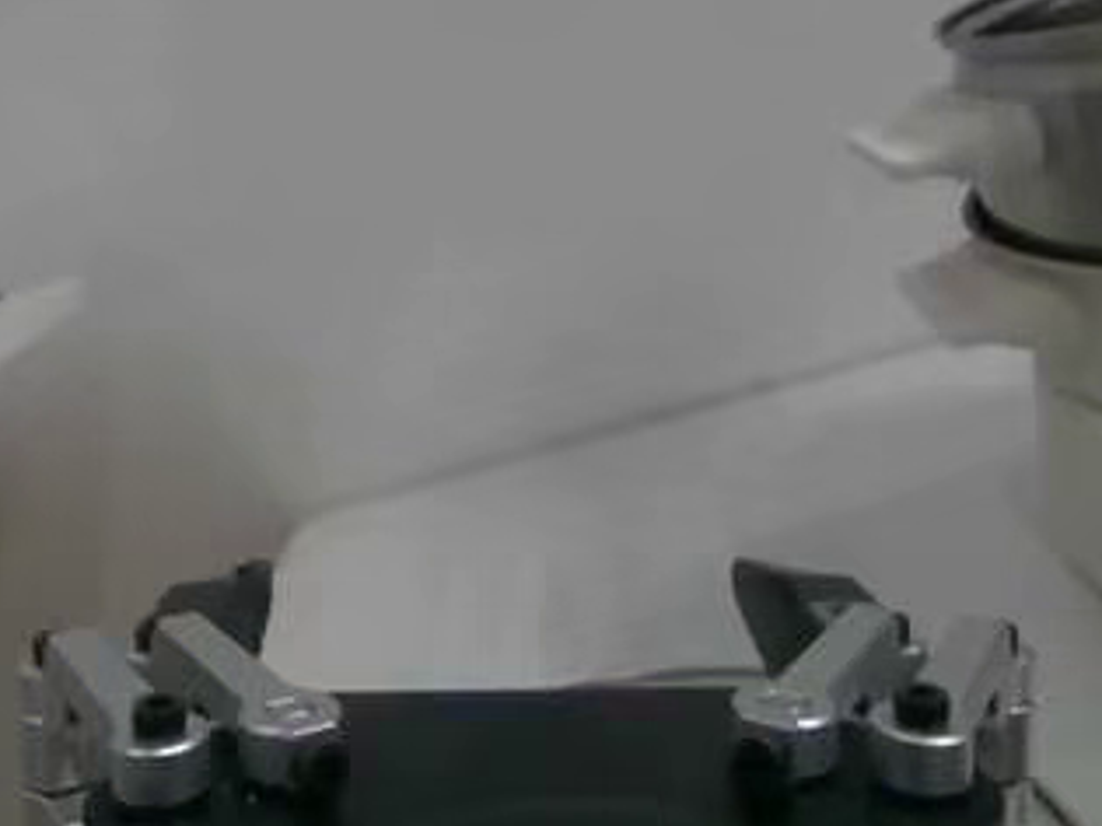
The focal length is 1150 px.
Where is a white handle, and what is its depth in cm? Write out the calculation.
Pixel: (967, 138)
Endpoints: (870, 129), (1040, 145)
Apparent size = √((1040 − 870)² + (145 − 129)²) = 171 px
Actual size ≈ 5.9 cm
Distance from the camera = focal length × actual size / apparent size = 1150 × 5.9 / 171 = 39.7 cm
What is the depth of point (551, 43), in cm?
69.9
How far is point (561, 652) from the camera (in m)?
0.513
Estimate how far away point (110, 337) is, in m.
0.764
